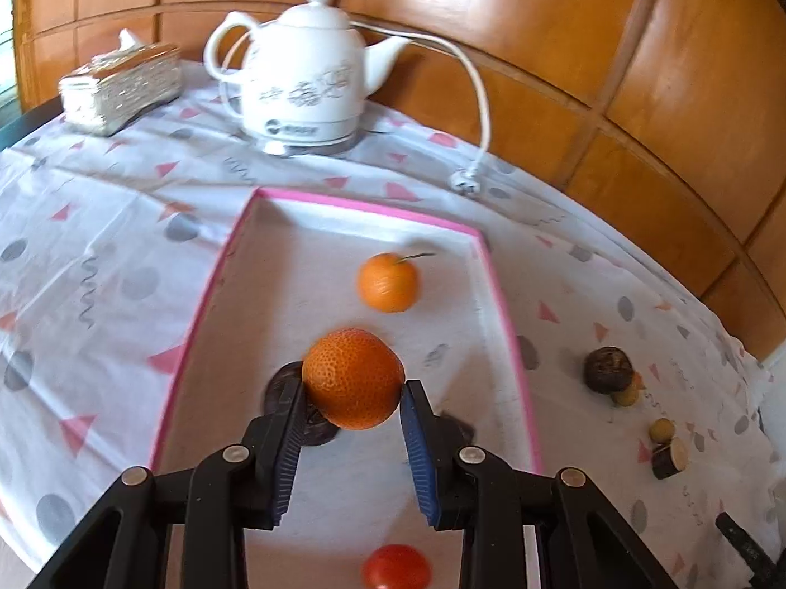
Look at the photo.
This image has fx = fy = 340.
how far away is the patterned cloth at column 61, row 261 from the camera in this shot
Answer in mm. 203
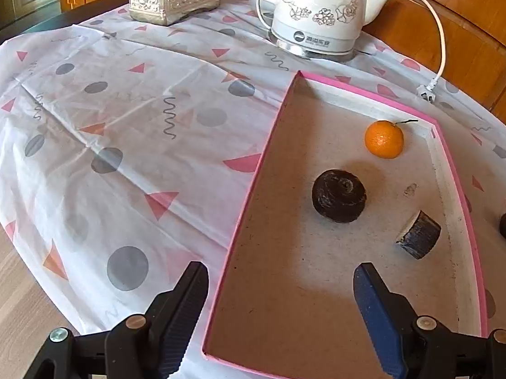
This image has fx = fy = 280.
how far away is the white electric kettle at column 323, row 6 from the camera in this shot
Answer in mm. 335
